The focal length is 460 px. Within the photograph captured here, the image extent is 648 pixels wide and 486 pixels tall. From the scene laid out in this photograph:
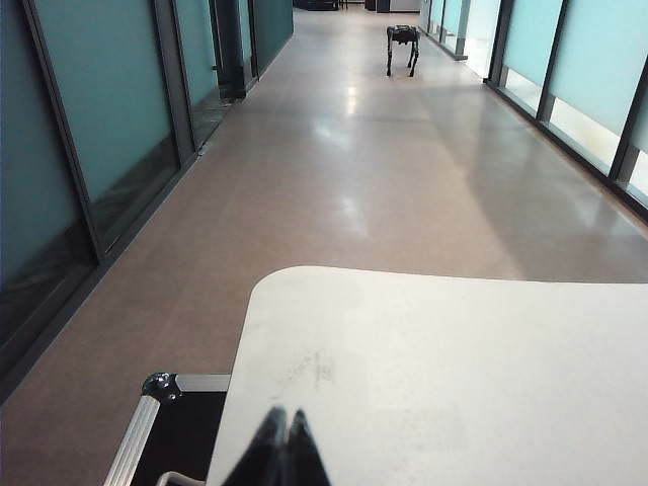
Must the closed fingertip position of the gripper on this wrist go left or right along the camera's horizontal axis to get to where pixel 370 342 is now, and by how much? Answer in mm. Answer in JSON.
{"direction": "right", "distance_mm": 37}

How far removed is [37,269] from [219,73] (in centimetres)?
304.8

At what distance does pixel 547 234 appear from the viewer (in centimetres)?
207.7

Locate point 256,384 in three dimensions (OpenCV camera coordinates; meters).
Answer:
(-0.049, 0.091, 0.299)

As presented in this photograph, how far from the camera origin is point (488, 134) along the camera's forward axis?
334.1cm

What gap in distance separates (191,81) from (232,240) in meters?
1.505

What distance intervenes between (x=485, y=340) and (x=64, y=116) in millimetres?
1649

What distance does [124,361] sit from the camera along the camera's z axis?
1.383 meters

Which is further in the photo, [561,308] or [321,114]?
[321,114]

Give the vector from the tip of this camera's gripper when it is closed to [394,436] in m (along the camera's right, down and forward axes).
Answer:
(0.045, 0.073, 0.172)

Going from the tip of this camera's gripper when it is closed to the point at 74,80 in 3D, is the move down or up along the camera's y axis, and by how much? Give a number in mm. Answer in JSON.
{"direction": "up", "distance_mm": 626}

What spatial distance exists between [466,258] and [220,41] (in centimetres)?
323.9

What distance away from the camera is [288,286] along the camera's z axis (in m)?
0.394

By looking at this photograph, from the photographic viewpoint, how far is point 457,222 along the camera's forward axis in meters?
2.174

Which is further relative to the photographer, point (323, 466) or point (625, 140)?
point (625, 140)

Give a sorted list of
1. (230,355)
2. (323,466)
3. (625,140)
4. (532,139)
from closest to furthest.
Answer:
(323,466), (230,355), (625,140), (532,139)

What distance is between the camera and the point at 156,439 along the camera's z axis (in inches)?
21.96

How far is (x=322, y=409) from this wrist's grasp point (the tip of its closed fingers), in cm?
19.8

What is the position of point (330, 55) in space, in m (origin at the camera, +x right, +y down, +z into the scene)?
(-0.025, -2.401, 5.850)

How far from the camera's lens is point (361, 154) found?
2981 mm

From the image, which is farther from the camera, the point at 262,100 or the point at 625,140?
the point at 262,100

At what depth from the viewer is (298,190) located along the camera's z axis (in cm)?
248.2

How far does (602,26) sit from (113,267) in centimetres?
297.2

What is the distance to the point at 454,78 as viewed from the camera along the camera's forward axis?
5.031 metres

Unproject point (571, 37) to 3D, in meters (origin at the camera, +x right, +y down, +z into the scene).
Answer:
(1.619, -1.399, 3.127)

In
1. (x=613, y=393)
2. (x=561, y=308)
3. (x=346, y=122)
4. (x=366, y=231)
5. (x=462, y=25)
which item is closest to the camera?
(x=613, y=393)

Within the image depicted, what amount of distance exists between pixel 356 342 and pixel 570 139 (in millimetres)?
3228
